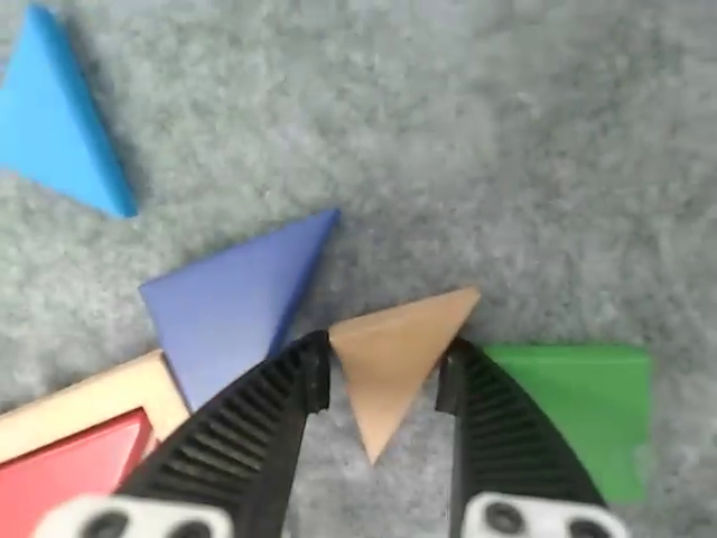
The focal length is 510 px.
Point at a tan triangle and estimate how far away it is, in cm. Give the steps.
Location: (393, 346)
Edge pixels: (339, 322), (427, 378)
Apparent size = √((427 − 339)² + (378 − 322)²) = 104 px
True size ≈ 2.3 cm
Depth = focal length × true size / apparent size = 510 × 2.3 / 104 = 11.3 cm
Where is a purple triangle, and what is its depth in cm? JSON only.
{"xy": [230, 309], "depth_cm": 11.4}
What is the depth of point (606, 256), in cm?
11.4
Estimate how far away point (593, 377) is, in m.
0.110
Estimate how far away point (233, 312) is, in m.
0.114
